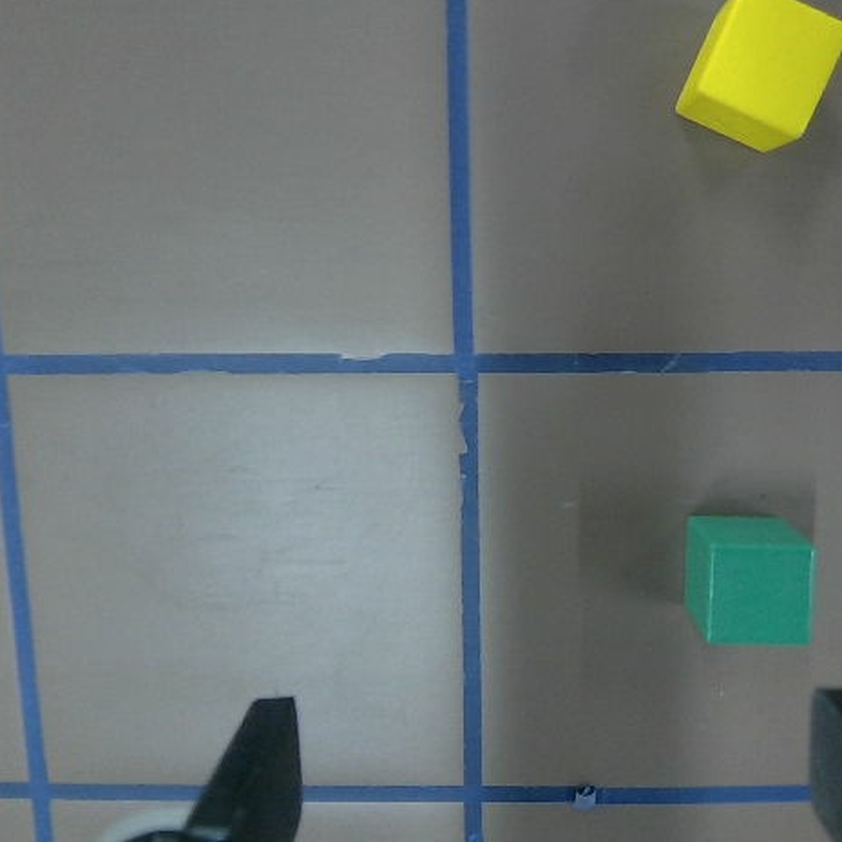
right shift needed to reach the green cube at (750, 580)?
yes
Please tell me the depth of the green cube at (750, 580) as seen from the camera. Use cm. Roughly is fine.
Roughly 39 cm.
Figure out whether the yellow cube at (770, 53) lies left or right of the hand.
Pretty sure it's right.
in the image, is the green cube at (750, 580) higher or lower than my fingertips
In the image, the green cube at (750, 580) appears higher than the fingertips.
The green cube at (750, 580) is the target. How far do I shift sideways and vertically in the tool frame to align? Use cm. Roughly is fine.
It's 11 cm right and 5 cm down.
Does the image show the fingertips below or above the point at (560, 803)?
The fingertips appear above the point at (560, 803) in the image.
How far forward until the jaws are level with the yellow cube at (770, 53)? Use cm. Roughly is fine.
That'd be 21 cm.
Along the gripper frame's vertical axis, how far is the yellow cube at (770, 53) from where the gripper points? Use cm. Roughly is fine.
A correction of 18 cm up.
